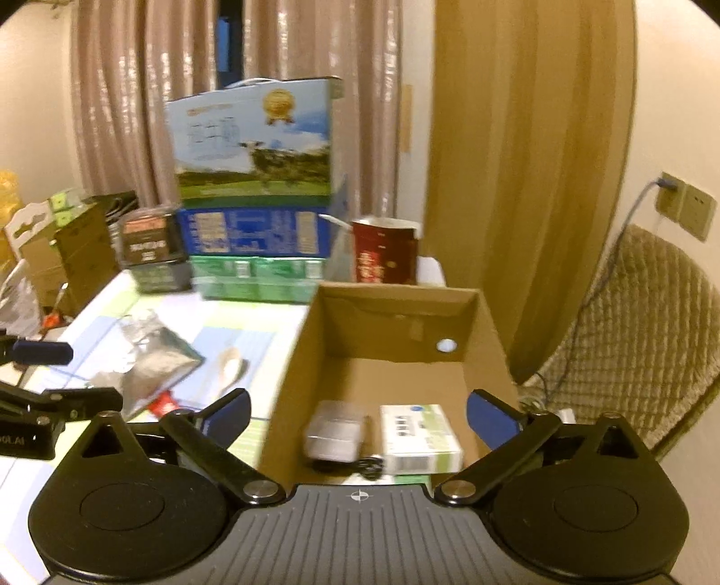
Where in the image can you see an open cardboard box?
(293, 359)

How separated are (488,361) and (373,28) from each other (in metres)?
1.413

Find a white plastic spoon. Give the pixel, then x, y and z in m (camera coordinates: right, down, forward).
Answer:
[227,364], at (-0.193, 0.078, 0.468)

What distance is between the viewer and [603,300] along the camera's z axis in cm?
62.1

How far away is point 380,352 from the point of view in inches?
18.82

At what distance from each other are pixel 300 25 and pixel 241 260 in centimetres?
121.6

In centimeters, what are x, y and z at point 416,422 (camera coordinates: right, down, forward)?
(6.0, 11.6, 33.7)

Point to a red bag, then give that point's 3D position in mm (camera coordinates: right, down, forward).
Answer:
(384, 252), at (39, -88, 498)

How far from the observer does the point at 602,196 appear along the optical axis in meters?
0.618

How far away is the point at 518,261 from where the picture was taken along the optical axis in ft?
2.417

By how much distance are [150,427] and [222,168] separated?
491 millimetres

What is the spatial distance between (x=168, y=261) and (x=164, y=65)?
1278mm

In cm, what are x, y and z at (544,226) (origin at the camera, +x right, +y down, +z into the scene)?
(43.1, -19.7, 68.1)

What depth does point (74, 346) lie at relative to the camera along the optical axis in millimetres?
490

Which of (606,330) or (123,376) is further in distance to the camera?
(606,330)

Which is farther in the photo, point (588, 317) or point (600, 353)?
point (588, 317)

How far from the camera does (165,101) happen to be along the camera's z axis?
1165 millimetres

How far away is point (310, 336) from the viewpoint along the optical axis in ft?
1.288

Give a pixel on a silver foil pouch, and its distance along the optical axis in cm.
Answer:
(153, 359), 41.6 cm

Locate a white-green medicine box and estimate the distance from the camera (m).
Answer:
(420, 436), 0.309 m

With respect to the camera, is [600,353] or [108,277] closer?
[600,353]

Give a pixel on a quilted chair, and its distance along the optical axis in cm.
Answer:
[629, 323], 52.8 cm

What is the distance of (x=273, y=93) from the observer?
0.386 m
